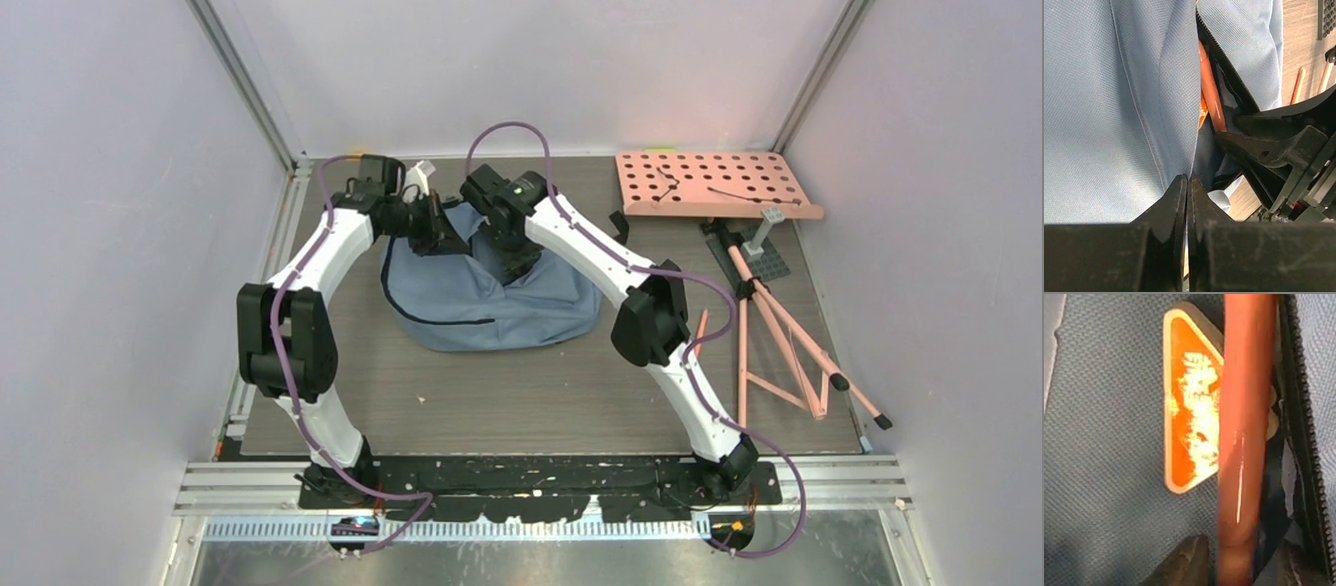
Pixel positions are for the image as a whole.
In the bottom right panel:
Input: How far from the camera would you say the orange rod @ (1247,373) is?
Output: ~4.6 in.
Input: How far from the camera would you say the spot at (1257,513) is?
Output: ~5.3 in.
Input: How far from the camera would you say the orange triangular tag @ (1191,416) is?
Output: ~5.4 in.
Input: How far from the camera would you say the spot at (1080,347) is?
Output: ~5.1 in.
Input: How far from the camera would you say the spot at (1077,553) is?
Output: ~6.0 in.
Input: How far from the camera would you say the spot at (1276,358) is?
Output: ~4.7 in.
